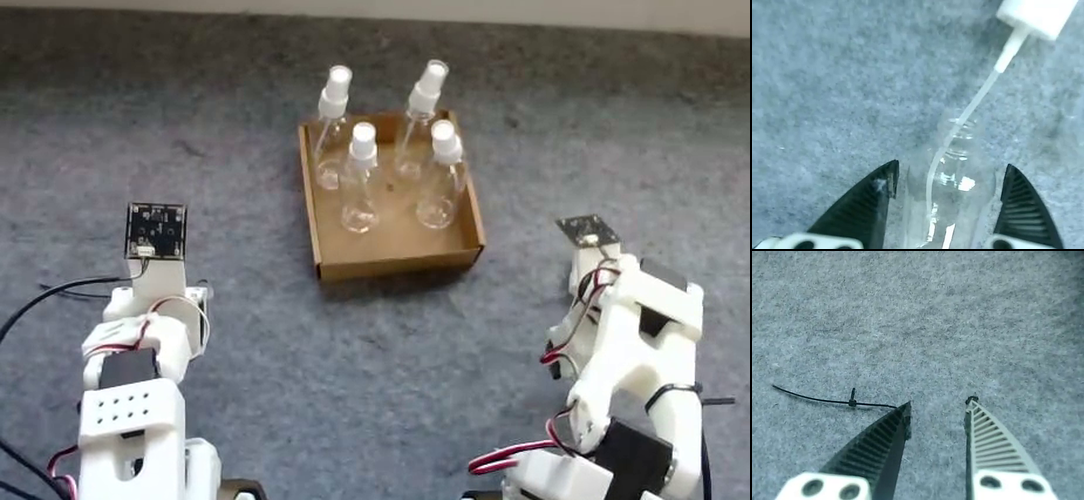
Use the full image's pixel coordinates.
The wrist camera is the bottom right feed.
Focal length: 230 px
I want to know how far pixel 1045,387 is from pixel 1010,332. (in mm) 44
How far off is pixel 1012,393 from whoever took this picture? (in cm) 15.5
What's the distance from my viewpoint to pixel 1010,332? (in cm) 16.5
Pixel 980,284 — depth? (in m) 0.178
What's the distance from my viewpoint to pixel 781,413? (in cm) 18.5
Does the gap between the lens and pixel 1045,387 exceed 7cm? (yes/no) yes
